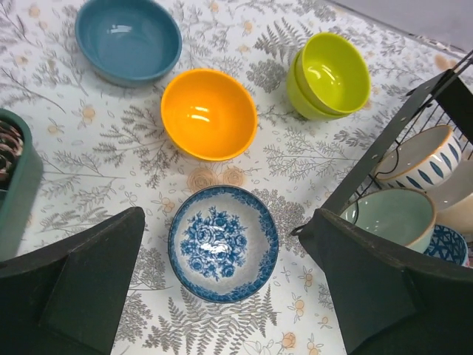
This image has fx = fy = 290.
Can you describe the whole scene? Several dishes sit on a light surface printed with flowers and leaves, including teal, orange and green bowls and a blue-and-white patterned dish. A dark rack on the right holds more bowls, and part of a green container shows on the left. Two dark gripper fingers reach in from the bottom corners.
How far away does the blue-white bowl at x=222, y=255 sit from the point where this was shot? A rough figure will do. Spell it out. thirty-four centimetres
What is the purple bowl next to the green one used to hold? There is no purple bowl; the bowl nearest the green one is orange, and it is empty.
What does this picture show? A robot gripper's view down onto a floral-patterned surface with several colorful bowls, a blue-and-white patterned dish and a dark rack holding more dishes.
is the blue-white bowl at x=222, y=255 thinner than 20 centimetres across yes
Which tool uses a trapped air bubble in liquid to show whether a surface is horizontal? A spirit level
